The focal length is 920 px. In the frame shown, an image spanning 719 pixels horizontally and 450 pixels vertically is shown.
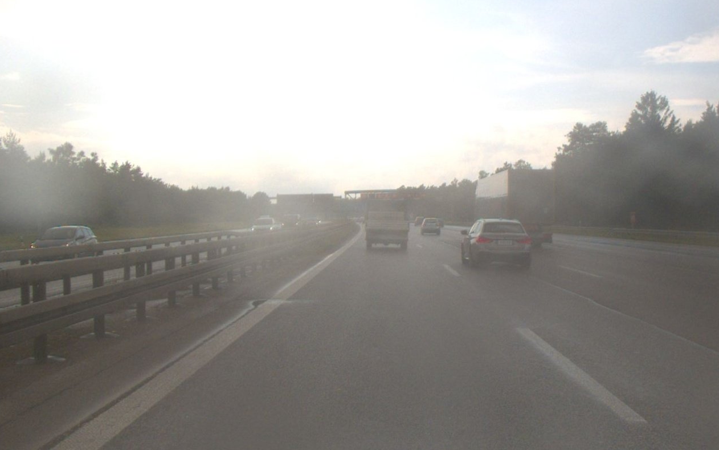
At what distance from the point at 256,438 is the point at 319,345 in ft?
14.8

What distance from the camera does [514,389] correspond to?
8.21m

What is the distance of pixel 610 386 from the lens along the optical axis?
8.35 m

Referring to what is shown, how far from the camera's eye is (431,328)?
42.1 feet

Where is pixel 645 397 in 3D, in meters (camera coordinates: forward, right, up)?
(7.64, 2.40, -1.38)

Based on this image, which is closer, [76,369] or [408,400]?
[408,400]

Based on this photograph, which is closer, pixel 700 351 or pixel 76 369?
pixel 76 369

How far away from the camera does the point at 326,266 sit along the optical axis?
2880 cm

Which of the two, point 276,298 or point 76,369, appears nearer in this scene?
point 76,369

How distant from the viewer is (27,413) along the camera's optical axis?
24.2ft

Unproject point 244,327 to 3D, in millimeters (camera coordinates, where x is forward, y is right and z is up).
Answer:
(12938, -1602, -1357)

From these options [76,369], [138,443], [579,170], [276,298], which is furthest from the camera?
[579,170]

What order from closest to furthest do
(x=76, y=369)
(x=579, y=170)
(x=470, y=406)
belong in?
(x=470, y=406) < (x=76, y=369) < (x=579, y=170)

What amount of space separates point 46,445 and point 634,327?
897 cm

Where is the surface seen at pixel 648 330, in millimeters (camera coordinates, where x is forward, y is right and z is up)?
(12729, 4054, -1411)

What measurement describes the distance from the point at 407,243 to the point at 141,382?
33.8 metres

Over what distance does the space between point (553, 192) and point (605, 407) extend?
41.3 meters

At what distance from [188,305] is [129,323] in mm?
2336

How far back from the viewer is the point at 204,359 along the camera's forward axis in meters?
10.1

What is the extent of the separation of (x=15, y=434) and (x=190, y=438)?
130 cm

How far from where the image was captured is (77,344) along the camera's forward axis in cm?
1139

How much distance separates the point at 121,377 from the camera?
908 centimetres

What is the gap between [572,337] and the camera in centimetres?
1183
